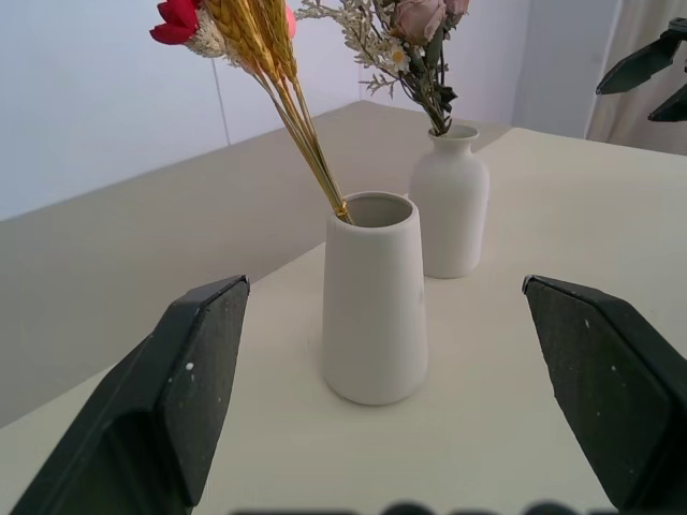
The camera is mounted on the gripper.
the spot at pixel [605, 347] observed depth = 7.2 cm.
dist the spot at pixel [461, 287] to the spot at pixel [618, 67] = 21.9 cm.
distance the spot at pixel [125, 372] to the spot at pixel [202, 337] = 1.3 cm.
